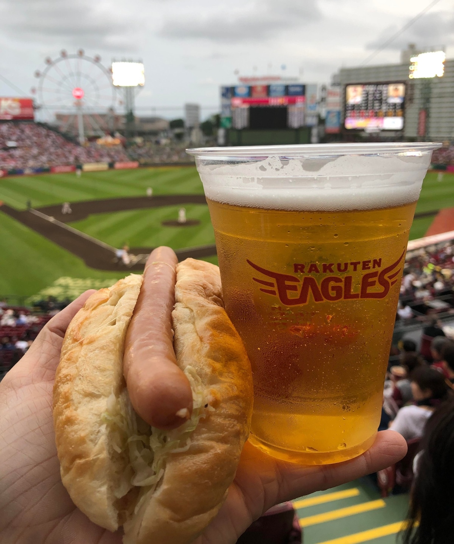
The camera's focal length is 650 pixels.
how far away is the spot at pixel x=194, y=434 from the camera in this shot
28.3 cm

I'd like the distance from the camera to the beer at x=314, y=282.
28.6 cm

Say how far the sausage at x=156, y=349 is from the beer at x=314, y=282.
7.5 cm

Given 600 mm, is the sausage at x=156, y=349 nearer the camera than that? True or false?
True

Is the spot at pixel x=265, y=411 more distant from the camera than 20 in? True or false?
False

